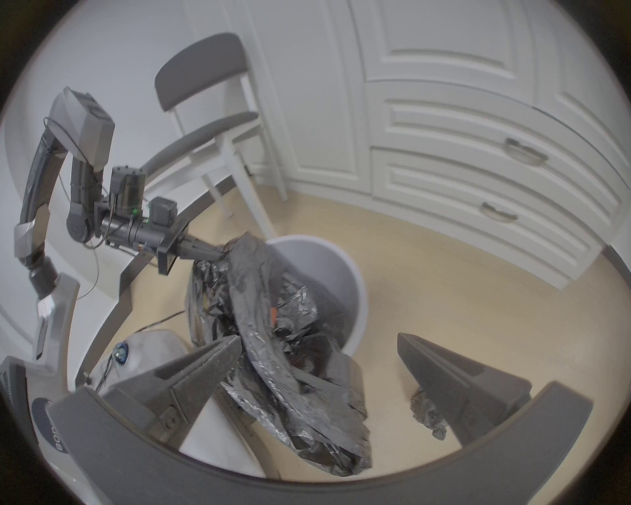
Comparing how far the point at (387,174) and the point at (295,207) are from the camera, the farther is the point at (295,207).
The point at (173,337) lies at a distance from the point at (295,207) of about 67.3 cm.
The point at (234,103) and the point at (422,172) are 81.3 cm apart.
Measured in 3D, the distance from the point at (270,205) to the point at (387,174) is 57.7 cm.
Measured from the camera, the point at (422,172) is 40.2 cm away.
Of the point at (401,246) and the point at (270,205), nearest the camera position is the point at (401,246).
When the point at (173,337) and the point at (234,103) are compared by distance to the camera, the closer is the point at (173,337).
